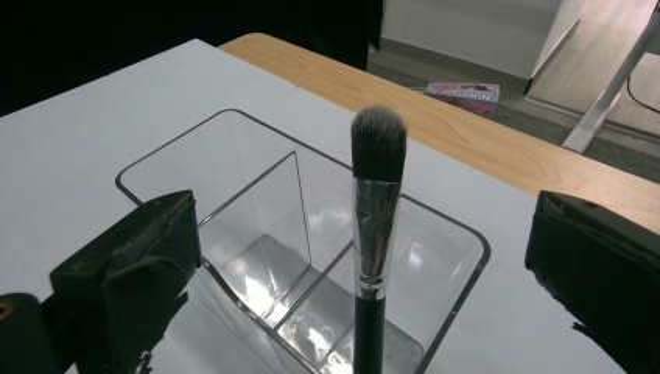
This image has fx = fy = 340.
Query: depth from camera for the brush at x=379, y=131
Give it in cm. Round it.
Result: 11 cm
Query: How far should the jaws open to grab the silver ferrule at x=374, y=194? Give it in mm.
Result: 14 mm
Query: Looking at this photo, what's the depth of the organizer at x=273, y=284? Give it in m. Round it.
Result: 0.20 m
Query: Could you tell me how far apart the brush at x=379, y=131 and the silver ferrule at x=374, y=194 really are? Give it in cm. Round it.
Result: 2 cm
